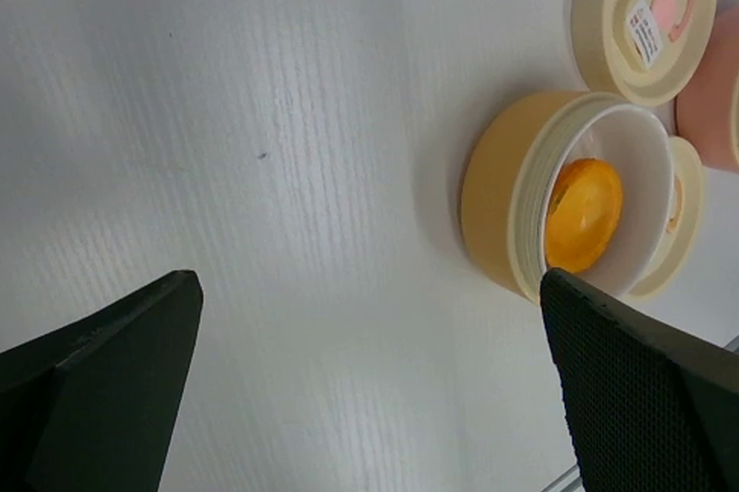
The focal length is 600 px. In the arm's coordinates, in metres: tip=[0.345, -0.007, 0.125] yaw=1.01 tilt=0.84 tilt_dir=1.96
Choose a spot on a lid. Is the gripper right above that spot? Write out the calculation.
Lid: pixel (679, 237)
Going straight down, the gripper lands at: (221, 207)
Gap right in the image ≈ 0.334 m
Gap up in the image ≈ -0.062 m
Image right, in the arm's axes = (cos(yaw), sin(yaw)) = (cos(1.01), sin(1.01)) = (0.532, 0.847)
Image up, in the arm's axes = (-sin(yaw), cos(yaw)) = (-0.847, 0.532)
Move = gap right * image right + gap up * image up = 0.334 * (0.532, 0.847) + (-0.062) * (-0.847, 0.532) = (0.230, 0.250) m
Target = tip + move = (0.345, -0.007) + (0.230, 0.250) = (0.575, 0.243) m
Length of the move = sqrt(0.230^2 + 0.250^2) = 0.340 m
Lined up (within 0.02 m)? 0.340 >= 0.02, so no
